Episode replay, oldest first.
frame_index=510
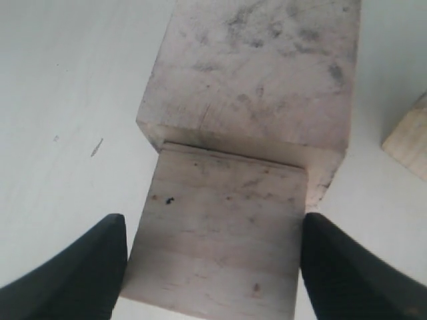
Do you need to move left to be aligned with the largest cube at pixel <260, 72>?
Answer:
No.
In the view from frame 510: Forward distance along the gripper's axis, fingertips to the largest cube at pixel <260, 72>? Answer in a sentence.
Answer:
The along-axis distance from the fingertips to the largest cube at pixel <260, 72> works out to 19mm.
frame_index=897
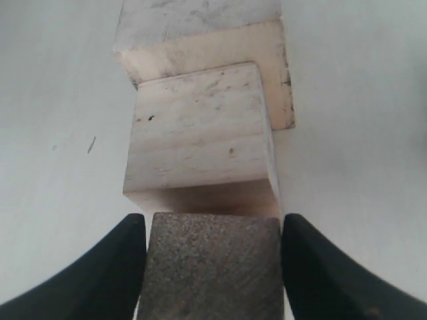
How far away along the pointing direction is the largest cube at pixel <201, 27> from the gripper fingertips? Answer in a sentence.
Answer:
Measured along the approach axis, the fingertips are short of the largest cube at pixel <201, 27> by 43mm.
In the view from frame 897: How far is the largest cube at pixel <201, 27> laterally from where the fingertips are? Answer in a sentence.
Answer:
The lateral offset of the largest cube at pixel <201, 27> from the gripper fingertips is 6mm to the left.
